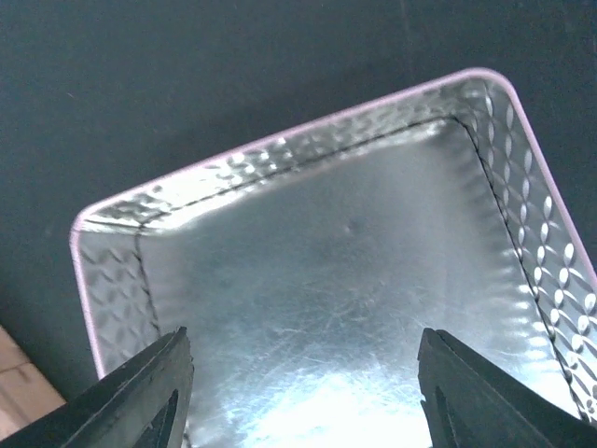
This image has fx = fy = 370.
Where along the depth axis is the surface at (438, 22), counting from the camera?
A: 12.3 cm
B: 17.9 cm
B
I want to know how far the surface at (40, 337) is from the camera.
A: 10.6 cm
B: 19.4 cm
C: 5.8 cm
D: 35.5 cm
B
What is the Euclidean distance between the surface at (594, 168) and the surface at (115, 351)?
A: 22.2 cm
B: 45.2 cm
A
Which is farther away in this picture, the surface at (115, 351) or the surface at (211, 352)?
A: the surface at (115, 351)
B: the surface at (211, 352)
B
